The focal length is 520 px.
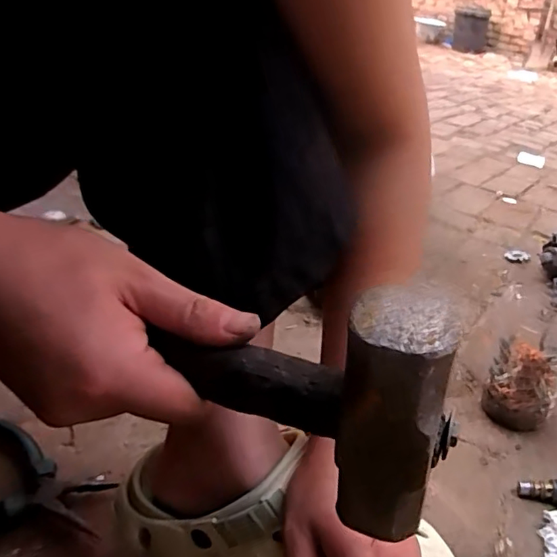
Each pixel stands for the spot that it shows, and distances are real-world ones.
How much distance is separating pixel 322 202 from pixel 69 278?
139 millimetres

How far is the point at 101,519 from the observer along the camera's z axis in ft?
1.681

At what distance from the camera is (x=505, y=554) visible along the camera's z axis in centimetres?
46.5

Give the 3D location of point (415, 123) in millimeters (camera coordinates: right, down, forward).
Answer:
(92, -102, 329)

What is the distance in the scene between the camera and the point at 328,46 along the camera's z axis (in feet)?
0.966

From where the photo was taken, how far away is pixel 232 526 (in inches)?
13.47

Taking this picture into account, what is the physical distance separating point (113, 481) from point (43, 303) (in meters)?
0.367

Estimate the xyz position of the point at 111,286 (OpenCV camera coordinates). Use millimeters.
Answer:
(-64, 3, 238)

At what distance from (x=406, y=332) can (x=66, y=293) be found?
5.38 inches

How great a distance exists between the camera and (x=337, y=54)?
0.297 m

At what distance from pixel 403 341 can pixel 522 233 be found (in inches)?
44.31

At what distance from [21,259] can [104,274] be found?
0.030m

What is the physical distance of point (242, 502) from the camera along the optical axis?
0.339 meters

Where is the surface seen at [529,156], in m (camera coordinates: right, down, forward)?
(0.980, -0.478, 1.868)

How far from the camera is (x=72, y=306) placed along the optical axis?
0.230 m

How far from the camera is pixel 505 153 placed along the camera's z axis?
1.867 meters

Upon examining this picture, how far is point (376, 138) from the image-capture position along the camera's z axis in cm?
32.2
